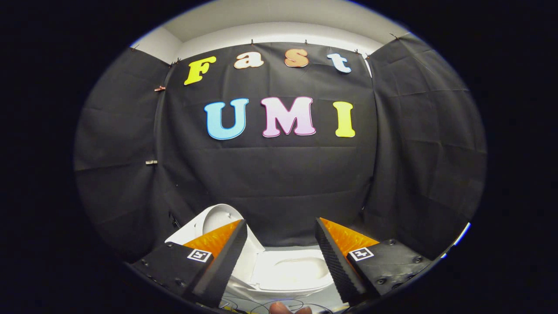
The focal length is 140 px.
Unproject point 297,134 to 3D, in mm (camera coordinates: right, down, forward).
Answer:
(98, -194, 931)

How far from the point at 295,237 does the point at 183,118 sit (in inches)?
58.68

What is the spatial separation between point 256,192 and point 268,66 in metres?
1.109

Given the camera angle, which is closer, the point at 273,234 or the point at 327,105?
the point at 327,105

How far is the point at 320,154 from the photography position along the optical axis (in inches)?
37.62

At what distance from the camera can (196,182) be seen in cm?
95.9

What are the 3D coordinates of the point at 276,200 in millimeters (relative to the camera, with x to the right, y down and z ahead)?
(-47, 349, 997)

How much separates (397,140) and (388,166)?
244mm

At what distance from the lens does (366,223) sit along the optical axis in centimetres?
102.1

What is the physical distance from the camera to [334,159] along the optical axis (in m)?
0.966

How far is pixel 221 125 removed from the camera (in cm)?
89.5

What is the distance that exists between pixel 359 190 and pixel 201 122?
1.384 meters

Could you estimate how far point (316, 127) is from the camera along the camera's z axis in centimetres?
93.0

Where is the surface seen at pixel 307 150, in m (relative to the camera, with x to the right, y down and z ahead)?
(0.170, -0.066, 0.948)

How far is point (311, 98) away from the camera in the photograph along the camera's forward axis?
903 mm

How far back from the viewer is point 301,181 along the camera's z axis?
0.979 m

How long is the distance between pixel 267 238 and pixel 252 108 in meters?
1.227

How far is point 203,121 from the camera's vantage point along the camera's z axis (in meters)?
0.879

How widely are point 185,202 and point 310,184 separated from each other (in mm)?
1112

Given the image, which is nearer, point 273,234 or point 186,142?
point 186,142
